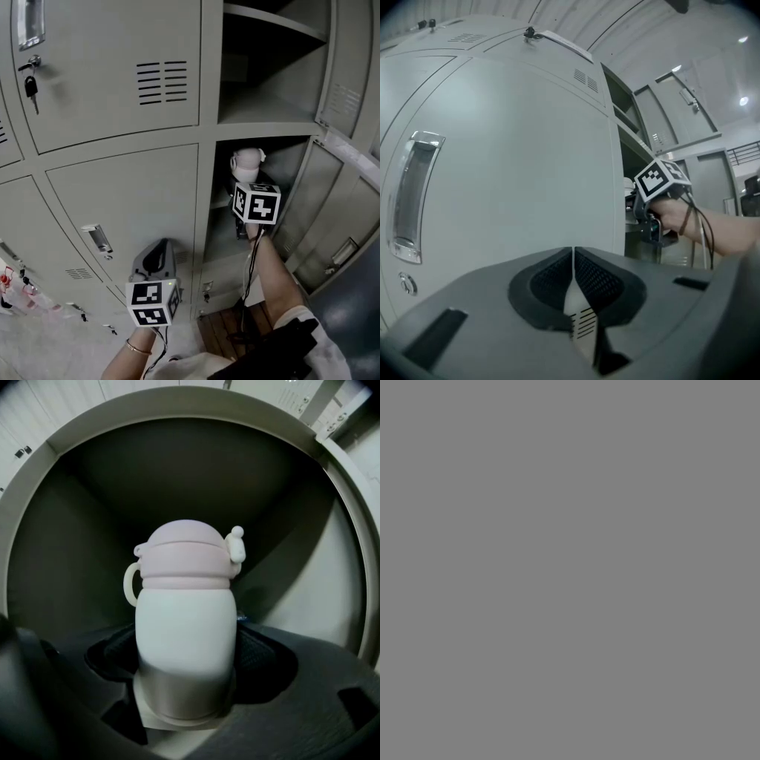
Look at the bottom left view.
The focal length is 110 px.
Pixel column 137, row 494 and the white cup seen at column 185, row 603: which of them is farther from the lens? pixel column 137, row 494
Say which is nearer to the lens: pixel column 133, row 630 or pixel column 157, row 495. pixel column 133, row 630
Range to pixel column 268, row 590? about 20.2 cm
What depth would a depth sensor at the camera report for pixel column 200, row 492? about 15.3 cm
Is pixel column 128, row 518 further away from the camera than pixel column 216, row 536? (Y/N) Y
